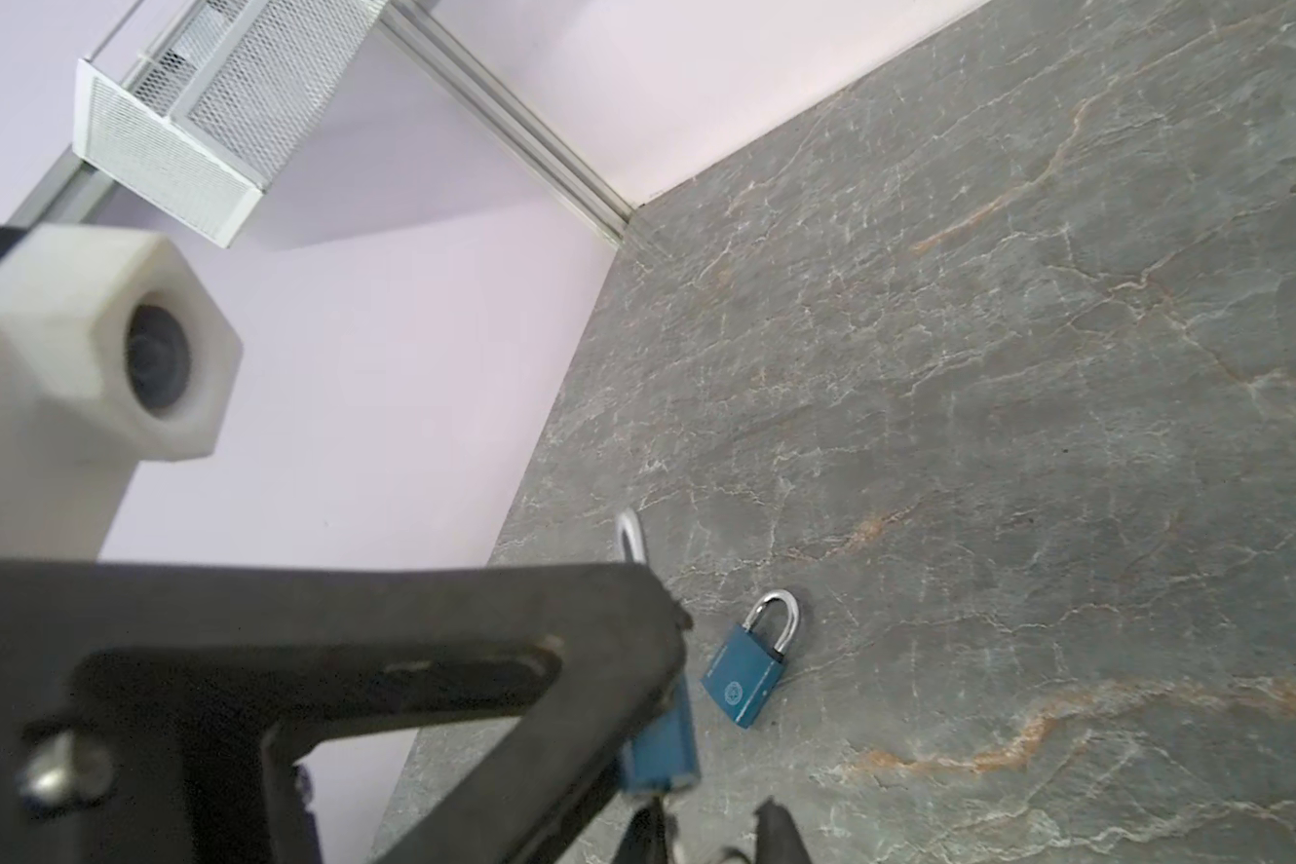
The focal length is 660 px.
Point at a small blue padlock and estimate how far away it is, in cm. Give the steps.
Pixel: (745, 667)
Edges: (722, 708), (791, 594)
Size in pixels = sqrt((791 - 722)**2 + (708 - 594)**2) = 133 px
Real size ~ 6.3 cm
Distance from the camera = focal length * real size / size in pixels = 660 * 6.3 / 133 = 31.3 cm
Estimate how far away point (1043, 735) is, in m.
0.231
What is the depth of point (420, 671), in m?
0.086
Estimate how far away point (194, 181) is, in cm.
44.9
